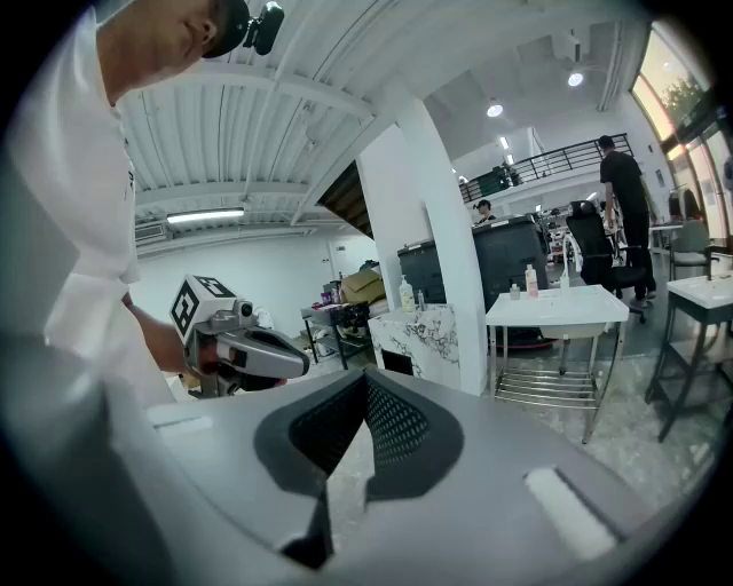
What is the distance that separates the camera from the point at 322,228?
4351 millimetres

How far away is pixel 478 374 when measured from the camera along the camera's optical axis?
1109mm

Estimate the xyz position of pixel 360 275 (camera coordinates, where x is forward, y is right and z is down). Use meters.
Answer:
(2.331, -0.096, -0.178)

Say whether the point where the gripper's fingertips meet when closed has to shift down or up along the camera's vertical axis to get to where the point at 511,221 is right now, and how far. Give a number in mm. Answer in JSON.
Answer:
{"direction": "up", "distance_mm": 528}

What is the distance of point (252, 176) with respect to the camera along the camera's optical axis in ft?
6.447

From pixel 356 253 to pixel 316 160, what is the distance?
3028 millimetres

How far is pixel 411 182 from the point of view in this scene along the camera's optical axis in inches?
94.96

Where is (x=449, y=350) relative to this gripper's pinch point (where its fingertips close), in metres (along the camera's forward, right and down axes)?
(1.016, 0.591, 0.392)

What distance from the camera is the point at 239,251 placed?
11.104 feet

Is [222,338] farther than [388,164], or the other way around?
[388,164]

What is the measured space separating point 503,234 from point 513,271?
0.294m

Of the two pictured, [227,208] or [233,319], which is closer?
[233,319]

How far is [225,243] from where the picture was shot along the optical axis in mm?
3199

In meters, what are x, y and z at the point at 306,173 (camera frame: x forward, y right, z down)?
(2.329, -0.951, -1.798)

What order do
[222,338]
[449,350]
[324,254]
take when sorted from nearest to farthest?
[222,338] < [449,350] < [324,254]

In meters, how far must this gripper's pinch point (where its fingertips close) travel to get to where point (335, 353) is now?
2.835

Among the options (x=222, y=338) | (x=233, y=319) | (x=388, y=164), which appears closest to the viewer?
(x=222, y=338)

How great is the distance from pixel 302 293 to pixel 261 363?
421.8 centimetres

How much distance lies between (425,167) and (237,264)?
404.1cm

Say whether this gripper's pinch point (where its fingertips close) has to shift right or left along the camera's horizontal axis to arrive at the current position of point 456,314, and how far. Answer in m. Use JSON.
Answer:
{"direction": "right", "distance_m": 0.664}

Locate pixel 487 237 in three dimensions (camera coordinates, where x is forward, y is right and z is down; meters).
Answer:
(1.164, 0.936, -0.398)

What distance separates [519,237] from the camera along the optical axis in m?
0.994

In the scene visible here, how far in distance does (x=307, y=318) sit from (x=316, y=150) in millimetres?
2310

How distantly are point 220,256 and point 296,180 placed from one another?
8.055 ft

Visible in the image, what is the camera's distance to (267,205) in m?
2.909

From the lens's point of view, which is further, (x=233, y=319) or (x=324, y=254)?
(x=324, y=254)

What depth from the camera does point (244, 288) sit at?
11.085 feet
